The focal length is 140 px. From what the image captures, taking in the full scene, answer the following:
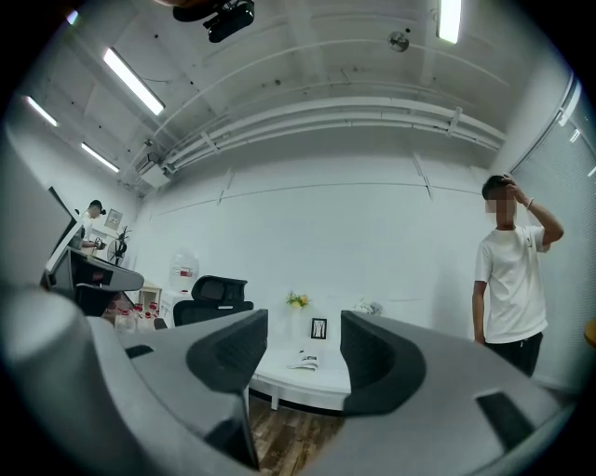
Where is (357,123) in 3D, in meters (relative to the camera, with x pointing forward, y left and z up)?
(1.196, -0.620, 1.270)

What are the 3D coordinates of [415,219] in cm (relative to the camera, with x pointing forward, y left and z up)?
(107.7, -107.0, 19.1)

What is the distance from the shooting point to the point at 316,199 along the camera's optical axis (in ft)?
4.59

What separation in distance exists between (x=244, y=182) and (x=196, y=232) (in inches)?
38.77

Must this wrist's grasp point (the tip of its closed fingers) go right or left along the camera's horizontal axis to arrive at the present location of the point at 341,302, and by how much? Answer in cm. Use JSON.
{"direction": "right", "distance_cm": 33.3}

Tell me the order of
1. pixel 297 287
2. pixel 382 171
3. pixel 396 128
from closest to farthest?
pixel 297 287 < pixel 382 171 < pixel 396 128

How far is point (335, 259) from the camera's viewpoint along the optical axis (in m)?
1.15

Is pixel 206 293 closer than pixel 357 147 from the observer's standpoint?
Yes

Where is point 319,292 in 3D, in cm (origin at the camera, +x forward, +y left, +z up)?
(109.4, -16.3, -42.1)

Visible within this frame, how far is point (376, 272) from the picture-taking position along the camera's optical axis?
1.03 metres

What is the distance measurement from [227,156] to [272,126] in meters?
1.36

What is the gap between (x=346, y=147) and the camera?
5.155 ft

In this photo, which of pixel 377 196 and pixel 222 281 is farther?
pixel 377 196

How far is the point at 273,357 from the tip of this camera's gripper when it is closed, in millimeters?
752

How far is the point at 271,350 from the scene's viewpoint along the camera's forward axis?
0.69m

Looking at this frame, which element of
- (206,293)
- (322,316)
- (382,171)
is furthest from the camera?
(382,171)

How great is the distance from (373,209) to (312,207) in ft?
1.94

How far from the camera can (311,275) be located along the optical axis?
3.796ft

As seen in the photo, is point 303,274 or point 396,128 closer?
point 303,274

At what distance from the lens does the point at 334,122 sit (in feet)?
4.11

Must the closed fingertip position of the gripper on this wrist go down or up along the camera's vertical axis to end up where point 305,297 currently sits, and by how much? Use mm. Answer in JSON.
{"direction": "down", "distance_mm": 386}

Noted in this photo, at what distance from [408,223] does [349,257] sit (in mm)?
644

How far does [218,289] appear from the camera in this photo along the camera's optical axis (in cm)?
72.0

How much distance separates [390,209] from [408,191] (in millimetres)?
332

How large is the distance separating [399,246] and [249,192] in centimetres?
174.6

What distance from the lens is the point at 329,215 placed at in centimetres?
130.6

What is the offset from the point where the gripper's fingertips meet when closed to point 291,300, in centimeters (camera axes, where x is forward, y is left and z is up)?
(92.1, 5.2, -40.9)
